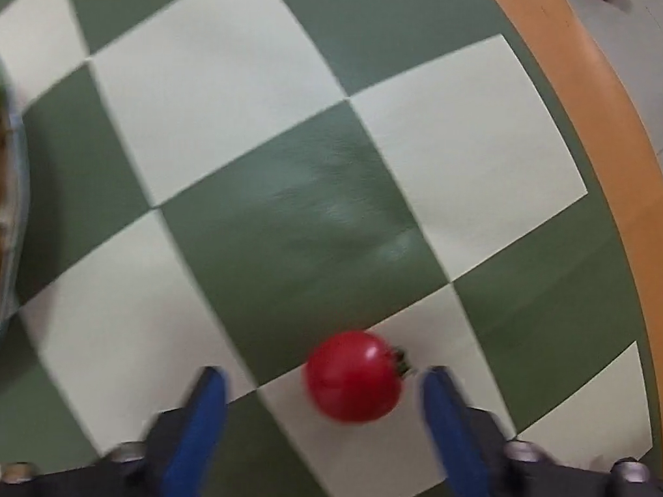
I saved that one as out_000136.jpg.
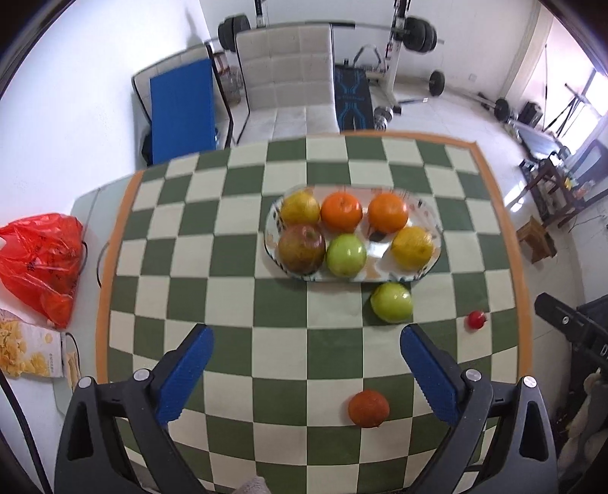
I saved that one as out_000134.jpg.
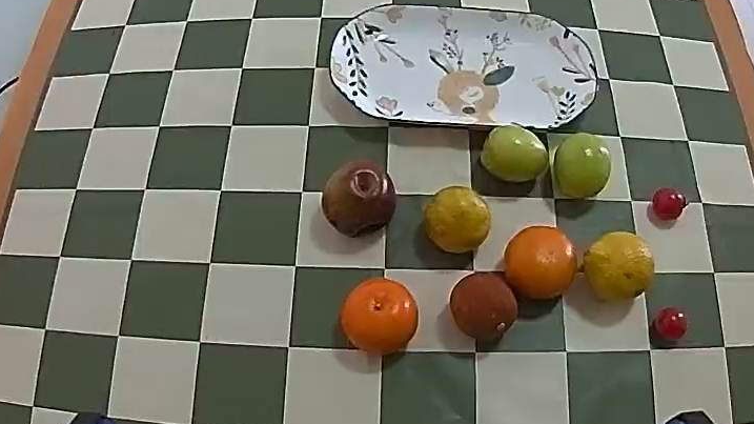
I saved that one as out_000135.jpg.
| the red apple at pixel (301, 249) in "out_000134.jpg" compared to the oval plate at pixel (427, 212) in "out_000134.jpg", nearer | the red apple |
